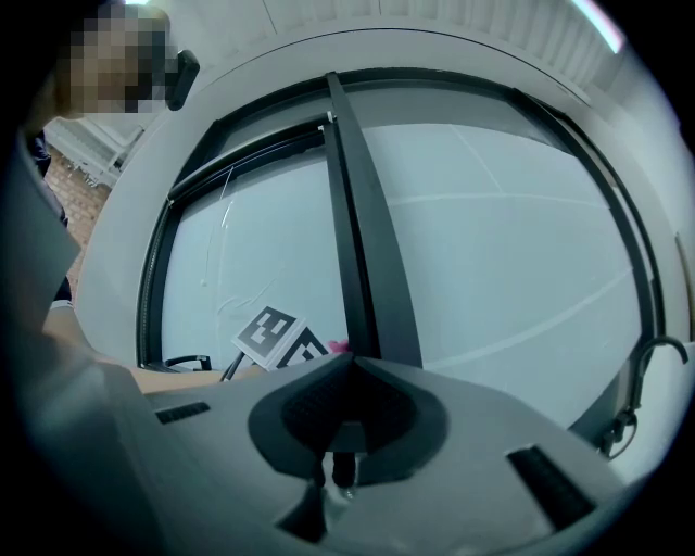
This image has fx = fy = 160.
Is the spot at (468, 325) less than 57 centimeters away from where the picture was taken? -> Yes
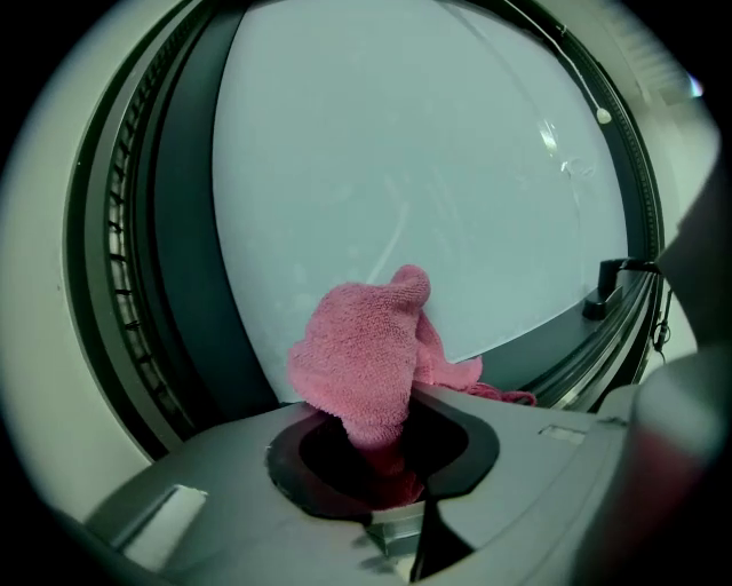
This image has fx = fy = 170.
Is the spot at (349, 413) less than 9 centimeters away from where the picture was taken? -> Yes
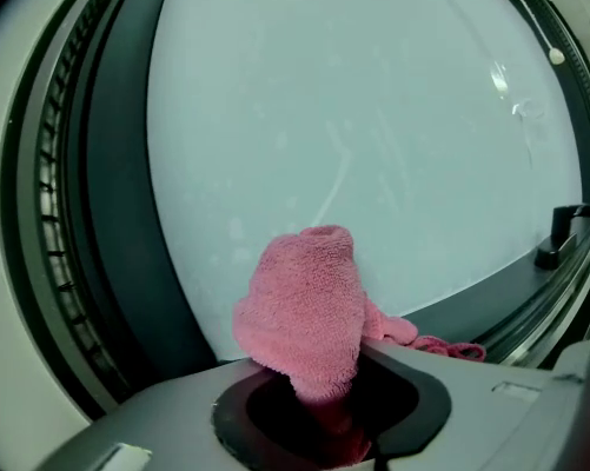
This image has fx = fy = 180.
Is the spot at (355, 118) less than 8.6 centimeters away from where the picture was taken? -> No
